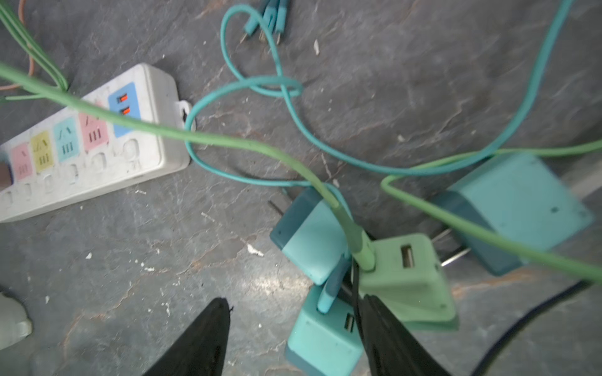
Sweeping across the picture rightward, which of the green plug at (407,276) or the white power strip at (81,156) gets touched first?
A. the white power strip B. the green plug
A
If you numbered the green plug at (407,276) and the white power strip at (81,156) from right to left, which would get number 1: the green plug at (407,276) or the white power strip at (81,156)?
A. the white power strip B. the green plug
B
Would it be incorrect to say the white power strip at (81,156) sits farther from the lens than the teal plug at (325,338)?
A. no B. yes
A
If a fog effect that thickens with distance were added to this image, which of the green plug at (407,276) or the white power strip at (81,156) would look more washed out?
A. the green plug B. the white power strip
B
